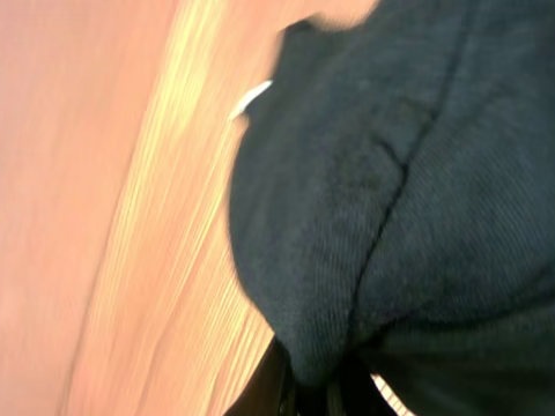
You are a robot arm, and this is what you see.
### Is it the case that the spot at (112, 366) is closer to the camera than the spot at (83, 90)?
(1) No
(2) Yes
(1)

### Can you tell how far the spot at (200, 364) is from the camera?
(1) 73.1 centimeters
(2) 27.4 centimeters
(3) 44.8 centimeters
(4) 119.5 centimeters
(3)

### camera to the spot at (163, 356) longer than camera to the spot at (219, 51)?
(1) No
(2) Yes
(2)

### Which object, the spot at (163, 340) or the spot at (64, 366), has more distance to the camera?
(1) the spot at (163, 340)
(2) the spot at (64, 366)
(2)

